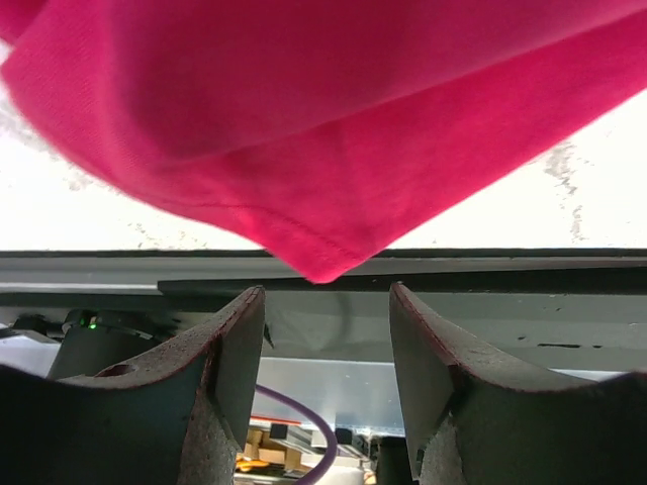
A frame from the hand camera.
- Quick one: depth of the surface at (504, 267)?
- 18.4 centimetres
- What's the depth to the surface at (417, 168)?
- 12.4 centimetres
- What depth does the camera see the surface at (628, 155) at?
- 11.5 centimetres
